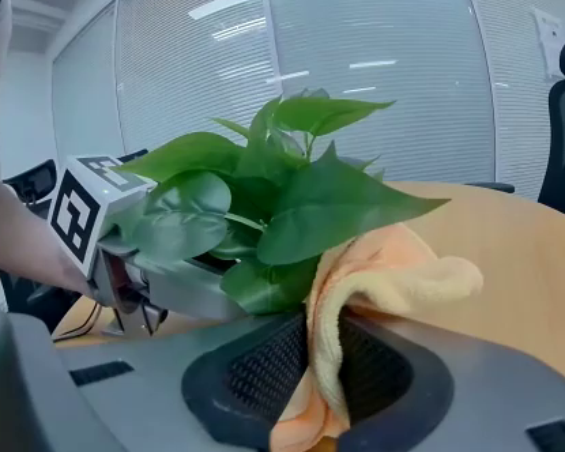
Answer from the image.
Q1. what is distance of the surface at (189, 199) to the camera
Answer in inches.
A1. 5.1 inches

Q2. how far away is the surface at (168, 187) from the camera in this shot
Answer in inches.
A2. 5.3 inches

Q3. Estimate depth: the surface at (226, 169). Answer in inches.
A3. 5.1 inches

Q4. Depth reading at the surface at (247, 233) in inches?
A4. 5.1 inches

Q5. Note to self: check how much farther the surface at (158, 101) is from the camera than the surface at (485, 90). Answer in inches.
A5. 17.1 inches

